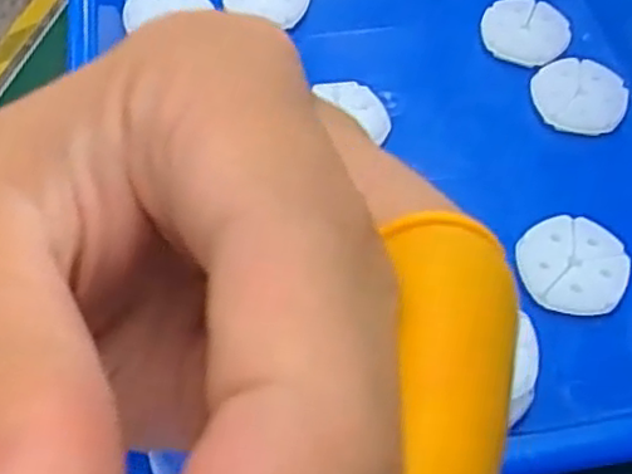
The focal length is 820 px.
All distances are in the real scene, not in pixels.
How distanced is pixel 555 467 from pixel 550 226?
0.090 m

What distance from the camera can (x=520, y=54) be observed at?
1.142 feet

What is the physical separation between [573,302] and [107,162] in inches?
8.13

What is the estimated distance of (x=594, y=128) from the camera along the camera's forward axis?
0.319 m

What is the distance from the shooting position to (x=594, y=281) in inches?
10.87

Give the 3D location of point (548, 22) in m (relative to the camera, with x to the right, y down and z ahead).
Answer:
(0.101, -0.094, 0.351)

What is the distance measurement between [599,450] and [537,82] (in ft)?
0.534

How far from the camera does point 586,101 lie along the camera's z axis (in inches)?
12.72

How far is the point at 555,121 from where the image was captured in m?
0.323

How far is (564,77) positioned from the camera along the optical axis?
0.332m

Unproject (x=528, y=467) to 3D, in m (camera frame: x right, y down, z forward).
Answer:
(0.059, 0.064, 0.228)

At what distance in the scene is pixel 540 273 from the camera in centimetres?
27.9

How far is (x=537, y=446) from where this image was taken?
0.230 m

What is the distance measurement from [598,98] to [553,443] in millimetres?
154

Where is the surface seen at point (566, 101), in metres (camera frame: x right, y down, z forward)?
(0.100, -0.054, 0.324)

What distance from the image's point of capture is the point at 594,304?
27.3 centimetres

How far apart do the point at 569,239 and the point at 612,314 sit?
0.096 feet

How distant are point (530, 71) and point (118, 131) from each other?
269 mm
